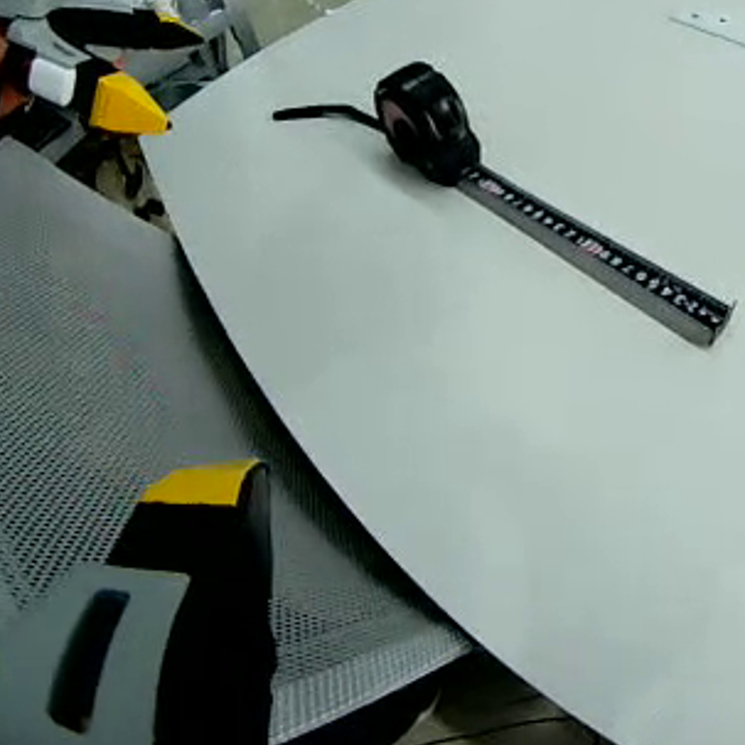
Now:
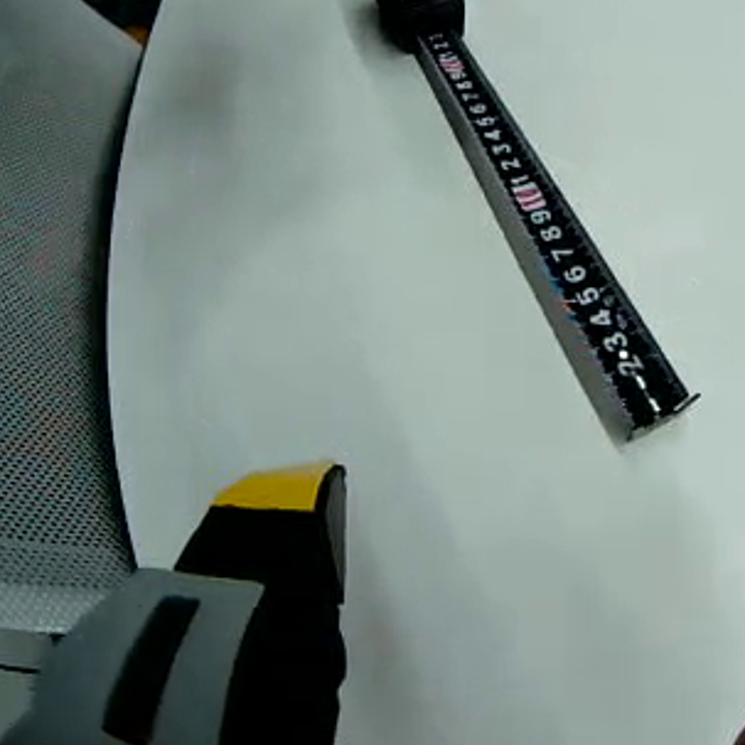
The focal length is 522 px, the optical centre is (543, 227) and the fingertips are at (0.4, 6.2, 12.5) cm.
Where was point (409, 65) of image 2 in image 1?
[455, 194]
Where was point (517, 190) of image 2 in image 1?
[585, 246]
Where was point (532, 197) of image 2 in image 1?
[594, 247]
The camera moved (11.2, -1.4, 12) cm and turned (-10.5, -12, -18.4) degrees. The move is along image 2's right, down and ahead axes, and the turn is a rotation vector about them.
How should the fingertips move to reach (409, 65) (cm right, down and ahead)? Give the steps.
Match in image 1: (455, 194)
Lens distortion: small
With the camera's turn undone = (455, 194) rotated by (10.5, 12, 18.4) degrees = (593, 89)
Parallax in x = 593 - 409 = 184 px
Pixels from centre = 593 - 543 = 50 px
Depth = (focal length * move right - pixels from centre * move ahead) / parallax = (522 * 11.2 - 50 * 12) / 184 = (5846.4 - 600) / 184 = 5246.4 / 184 = 28.5 cm
Right of the camera ≈ -7.7 cm
Down from the camera ≈ -9.4 cm
From the fingertips = (right, down, depth) - fingertips = (-7.7, -9.4, 28.5) - (0.4, 6.2, 12.5) = (-8.1, -15.6, 16.0) cm
If I closed now, would that point be between the fingertips? no
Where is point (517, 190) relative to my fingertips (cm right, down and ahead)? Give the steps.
Match in image 1: (585, 246)
Lens distortion: small
With the camera's turn undone = (585, 246) rotated by (10.5, 12, 18.4) degrees = (705, 181)
Parallax in x = 705 - 517 = 188 px
Pixels from centre = 705 - 543 = 162 px
Depth = (focal length * move right - pixels from centre * move ahead) / parallax = (522 * 11.2 - 162 * 12) / 188 = (5846.4 - 1944) / 188 = 3902.4 / 188 = 20.8 cm
Right of the camera = (x - centre x) * depth / focal length = (517 - 543) * 20.8 / 522 = -1.0 cm
Down from the camera = (y - centre y) * depth / focal length = (190 - 227) * 20.8 / 522 = -1.5 cm
From the fingertips = (right, down, depth) - fingertips = (-1.0, -1.5, 20.8) - (0.4, 6.2, 12.5) = (-1.4, -7.7, 8.3) cm
If I closed now, would that point be between the fingertips? no
